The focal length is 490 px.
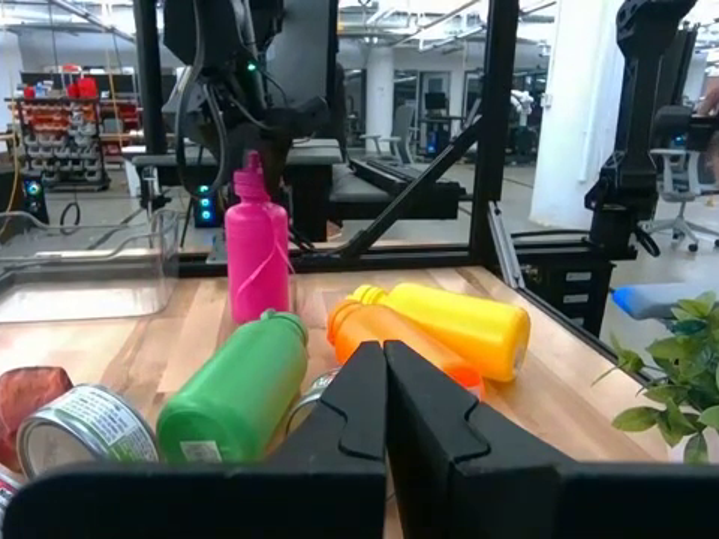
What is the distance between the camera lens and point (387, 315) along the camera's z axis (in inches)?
18.03

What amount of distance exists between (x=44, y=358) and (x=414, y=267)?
53.2 cm

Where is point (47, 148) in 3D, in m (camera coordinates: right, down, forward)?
(-2.581, -0.995, 3.876)

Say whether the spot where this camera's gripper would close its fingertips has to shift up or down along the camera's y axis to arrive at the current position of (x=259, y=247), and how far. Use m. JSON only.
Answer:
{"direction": "up", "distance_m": 0.044}

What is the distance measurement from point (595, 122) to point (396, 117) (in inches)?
61.11

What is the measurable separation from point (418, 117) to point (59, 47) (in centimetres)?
306.9

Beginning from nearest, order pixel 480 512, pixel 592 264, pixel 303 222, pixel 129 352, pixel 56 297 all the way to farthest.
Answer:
pixel 480 512, pixel 129 352, pixel 56 297, pixel 592 264, pixel 303 222

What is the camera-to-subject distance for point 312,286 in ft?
2.318

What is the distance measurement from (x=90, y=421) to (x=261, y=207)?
0.313m

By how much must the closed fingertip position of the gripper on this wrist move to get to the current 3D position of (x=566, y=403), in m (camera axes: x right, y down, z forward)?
(0.177, 0.099, 0.324)

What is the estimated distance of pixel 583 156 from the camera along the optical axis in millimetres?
3585

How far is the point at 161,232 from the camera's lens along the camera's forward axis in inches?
23.31

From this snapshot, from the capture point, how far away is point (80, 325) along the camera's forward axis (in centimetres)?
56.5

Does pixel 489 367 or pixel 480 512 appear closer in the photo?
pixel 480 512

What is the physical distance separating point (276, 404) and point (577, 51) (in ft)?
12.592

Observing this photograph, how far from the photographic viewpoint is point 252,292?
54.2 cm

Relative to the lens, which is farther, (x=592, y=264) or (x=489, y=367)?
(x=592, y=264)

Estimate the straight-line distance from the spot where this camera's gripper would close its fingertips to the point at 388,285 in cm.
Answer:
61.1

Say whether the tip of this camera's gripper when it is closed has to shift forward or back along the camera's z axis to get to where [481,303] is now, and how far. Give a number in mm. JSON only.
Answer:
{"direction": "forward", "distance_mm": 361}

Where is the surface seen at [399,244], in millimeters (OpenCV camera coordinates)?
(68, -43, 862)

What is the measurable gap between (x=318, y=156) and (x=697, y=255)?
3430mm

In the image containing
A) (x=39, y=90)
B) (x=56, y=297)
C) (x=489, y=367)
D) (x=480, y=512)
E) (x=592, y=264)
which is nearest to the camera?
(x=480, y=512)

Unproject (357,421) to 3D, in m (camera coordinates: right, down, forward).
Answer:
(0.000, 0.021, 0.068)

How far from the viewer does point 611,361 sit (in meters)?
0.507

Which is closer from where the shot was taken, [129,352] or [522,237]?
[129,352]

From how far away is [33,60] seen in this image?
12.976ft

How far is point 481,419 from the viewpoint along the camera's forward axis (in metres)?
0.069
